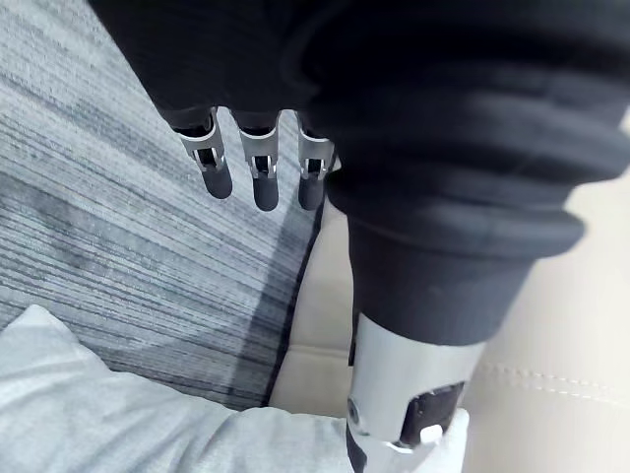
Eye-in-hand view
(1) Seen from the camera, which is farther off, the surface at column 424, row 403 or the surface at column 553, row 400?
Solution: The surface at column 553, row 400.
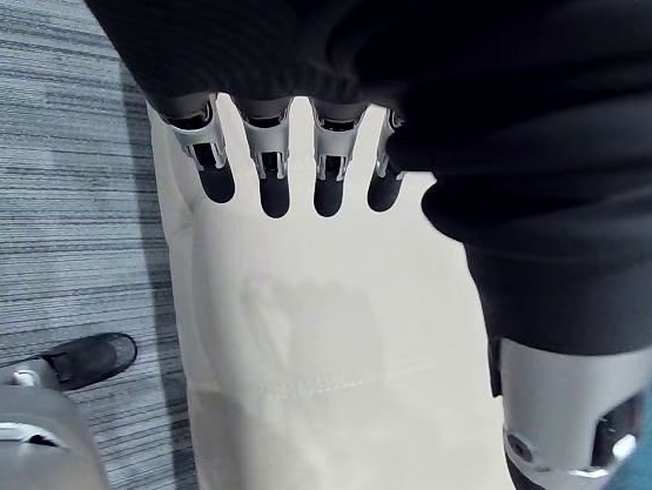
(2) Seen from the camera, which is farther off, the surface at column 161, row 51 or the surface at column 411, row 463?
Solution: The surface at column 411, row 463.
